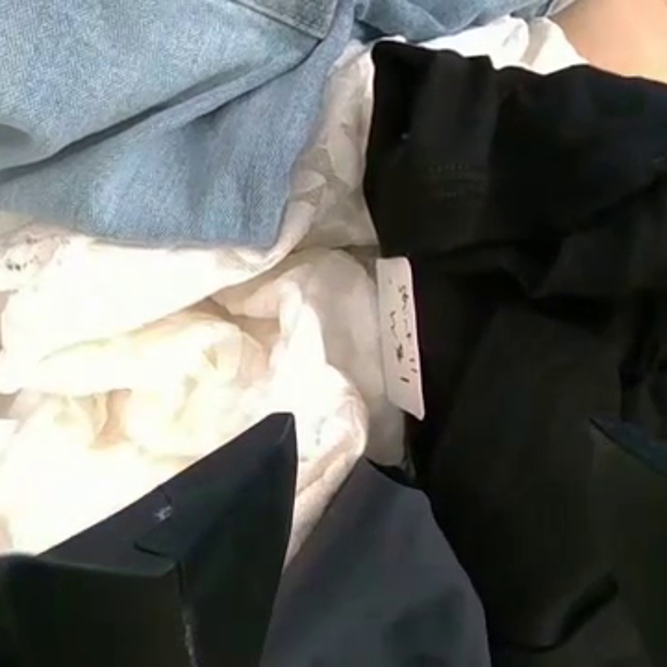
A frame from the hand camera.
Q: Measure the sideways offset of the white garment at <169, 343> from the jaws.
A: Left: 9 cm.
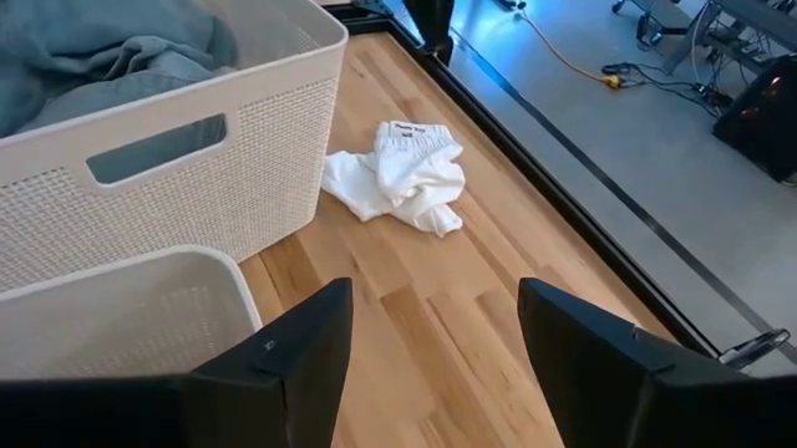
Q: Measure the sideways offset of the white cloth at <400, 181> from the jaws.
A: Left: 2 cm.
